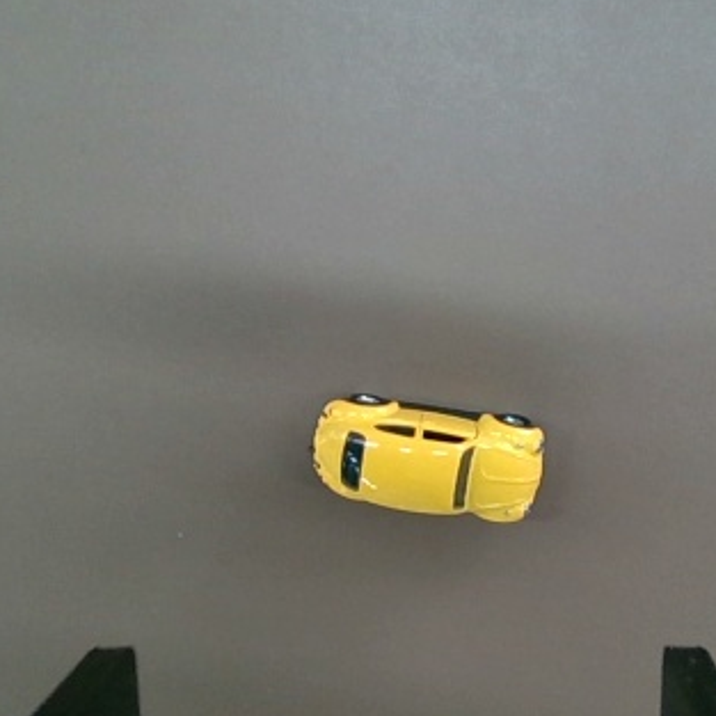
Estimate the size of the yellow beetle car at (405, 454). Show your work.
Actual span ≈ 10.3 cm
Edge pixels: (315, 442), (541, 473)
Span in the image = √((541 - 315)² + (473 - 442)²) = 228 px
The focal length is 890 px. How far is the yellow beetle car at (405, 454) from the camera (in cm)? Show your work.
Depth = focal length × actual span / span in the image = 890 × 10.3 / 228 = 40.2 cm
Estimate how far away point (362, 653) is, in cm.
44.2
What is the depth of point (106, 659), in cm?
14.3
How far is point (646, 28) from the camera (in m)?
0.388
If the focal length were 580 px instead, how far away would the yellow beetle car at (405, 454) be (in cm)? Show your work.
Depth = focal length × actual span / span in the image = 580 × 10.3 / 228 = 26.2 cm
